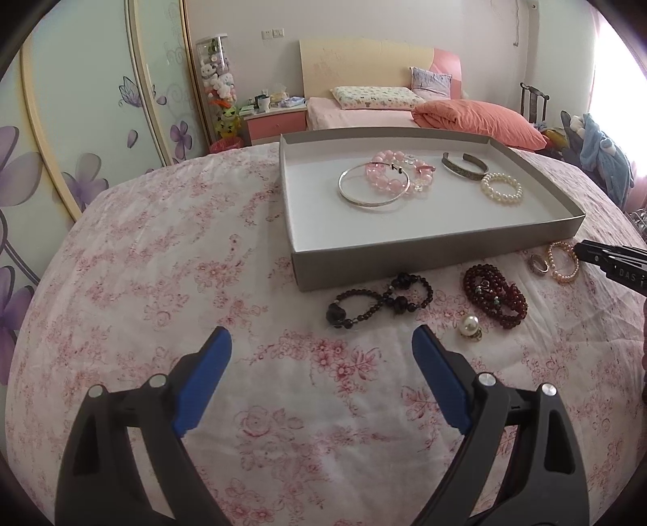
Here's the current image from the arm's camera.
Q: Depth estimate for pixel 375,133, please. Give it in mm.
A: 281 mm.
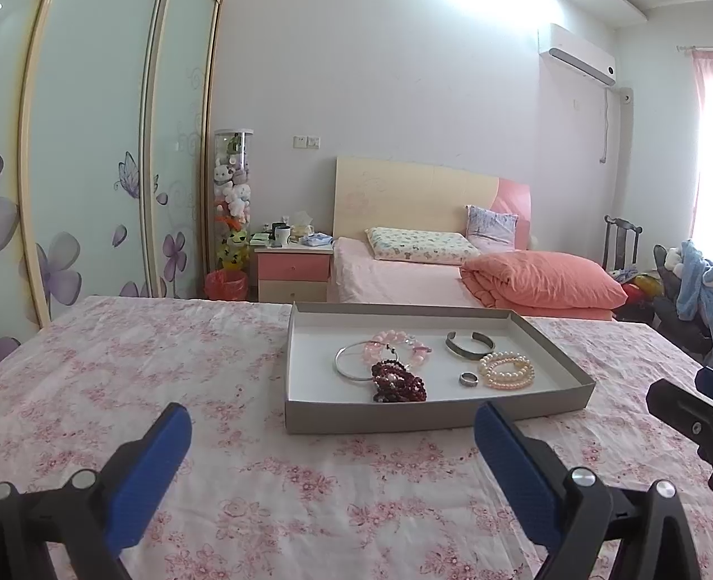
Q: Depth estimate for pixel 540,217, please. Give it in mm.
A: 2505 mm.
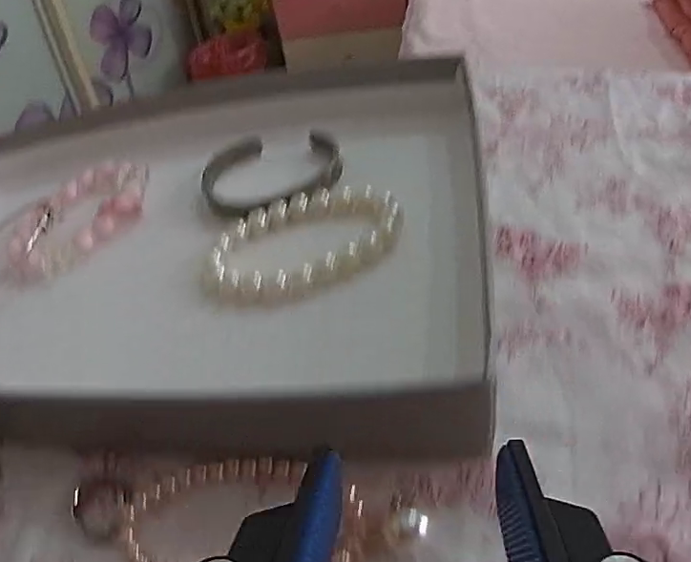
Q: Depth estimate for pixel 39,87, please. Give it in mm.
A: 1351 mm.
